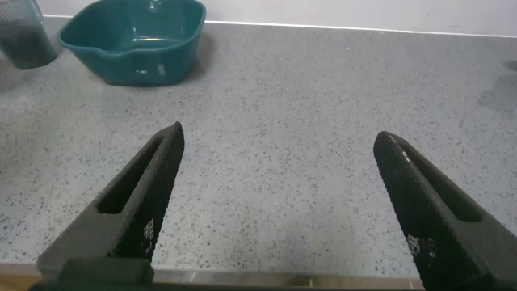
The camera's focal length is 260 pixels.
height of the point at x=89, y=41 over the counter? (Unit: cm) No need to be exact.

Roughly 5 centimetres.

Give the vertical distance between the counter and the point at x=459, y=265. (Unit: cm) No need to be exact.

Roughly 19 centimetres.

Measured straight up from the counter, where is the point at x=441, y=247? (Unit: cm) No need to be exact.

Roughly 18 centimetres.

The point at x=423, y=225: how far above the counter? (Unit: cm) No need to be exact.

Roughly 18 centimetres.

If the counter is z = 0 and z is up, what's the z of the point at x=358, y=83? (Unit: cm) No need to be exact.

Roughly 0 centimetres.

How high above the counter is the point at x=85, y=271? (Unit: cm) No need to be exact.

Roughly 19 centimetres.

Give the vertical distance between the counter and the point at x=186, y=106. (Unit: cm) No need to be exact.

Roughly 0 centimetres.

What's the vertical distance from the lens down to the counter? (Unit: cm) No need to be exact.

Roughly 26 centimetres.

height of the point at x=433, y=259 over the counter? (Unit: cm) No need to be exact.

Roughly 18 centimetres.

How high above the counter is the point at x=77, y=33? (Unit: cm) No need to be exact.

Roughly 7 centimetres.

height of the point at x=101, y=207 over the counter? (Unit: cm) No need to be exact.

Roughly 19 centimetres.

